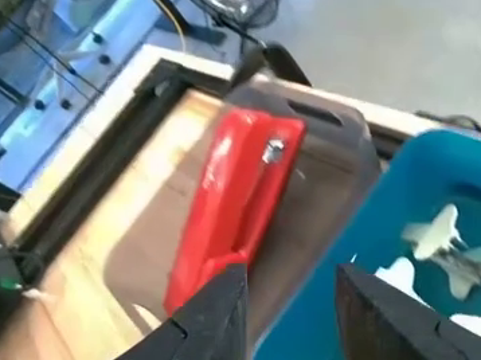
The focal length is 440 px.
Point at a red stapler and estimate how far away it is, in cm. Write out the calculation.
Pixel: (235, 196)
Edge pixels: (192, 201), (265, 228)
Size in pixels = sqrt((265 - 192)^2 + (228 - 201)^2) = 78 px
True size: about 6.0 cm
Depth = focal length * true size / size in pixels = 440 * 6.0 / 78 = 33.8 cm
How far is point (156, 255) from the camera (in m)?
0.340
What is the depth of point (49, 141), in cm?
269.9
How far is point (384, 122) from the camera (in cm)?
34.5
